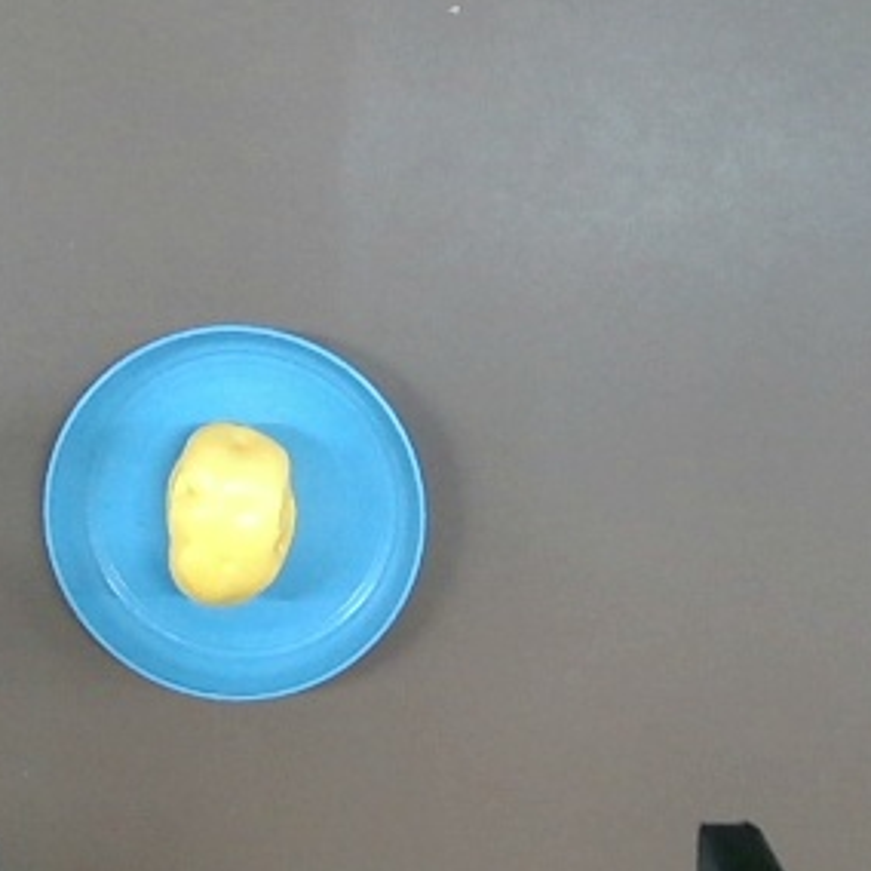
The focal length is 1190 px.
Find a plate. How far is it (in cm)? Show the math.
Location: (280, 642)
Opposite edges: (44, 512), (424, 512)
Span in pixels = 424 - 44 = 380 px
Physical span ~ 19.9 cm
Depth = focal length * physical span / span in pixels = 1190 * 19.9 / 380 = 62.3 cm
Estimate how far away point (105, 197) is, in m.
0.620
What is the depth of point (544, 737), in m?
0.656
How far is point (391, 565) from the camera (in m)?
0.630
